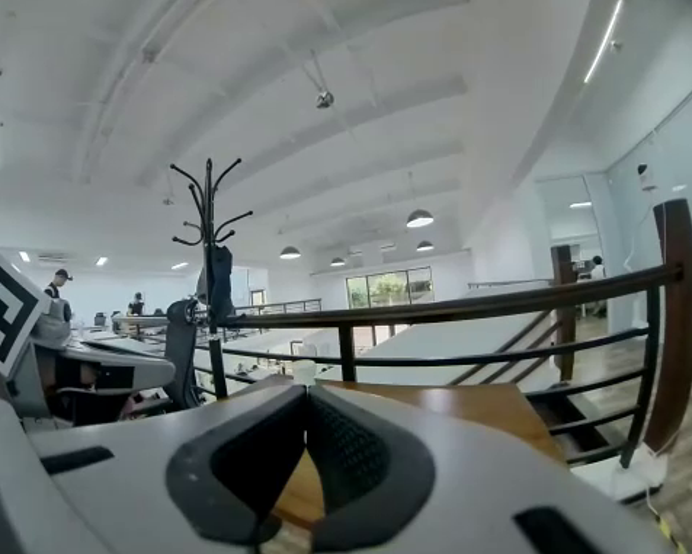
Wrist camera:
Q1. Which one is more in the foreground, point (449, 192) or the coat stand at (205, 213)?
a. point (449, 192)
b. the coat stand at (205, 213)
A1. b. the coat stand at (205, 213)

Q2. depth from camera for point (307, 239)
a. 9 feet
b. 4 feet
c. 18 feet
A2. c. 18 feet

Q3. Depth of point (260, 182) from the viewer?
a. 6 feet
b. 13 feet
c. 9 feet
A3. b. 13 feet

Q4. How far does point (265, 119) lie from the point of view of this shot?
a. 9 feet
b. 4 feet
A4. a. 9 feet

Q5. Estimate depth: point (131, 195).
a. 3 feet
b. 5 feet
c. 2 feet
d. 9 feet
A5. d. 9 feet

